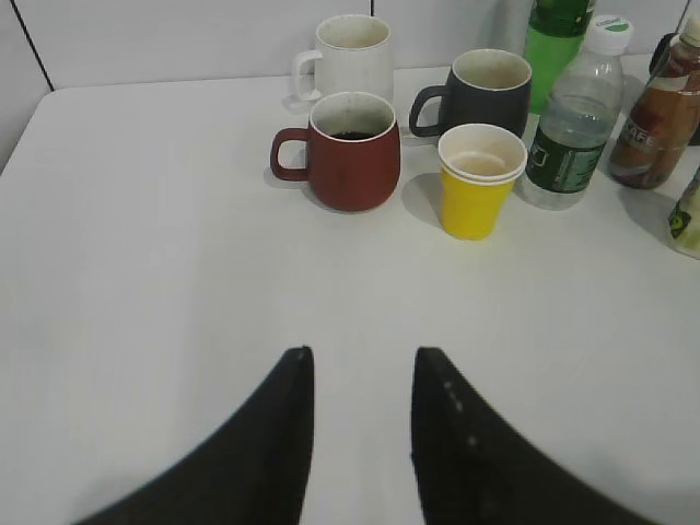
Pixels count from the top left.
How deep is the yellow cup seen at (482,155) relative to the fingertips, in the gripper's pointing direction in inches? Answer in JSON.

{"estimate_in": 14.9}

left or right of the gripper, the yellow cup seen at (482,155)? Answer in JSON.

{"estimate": "right"}

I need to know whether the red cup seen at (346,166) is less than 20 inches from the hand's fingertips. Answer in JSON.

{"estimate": true}

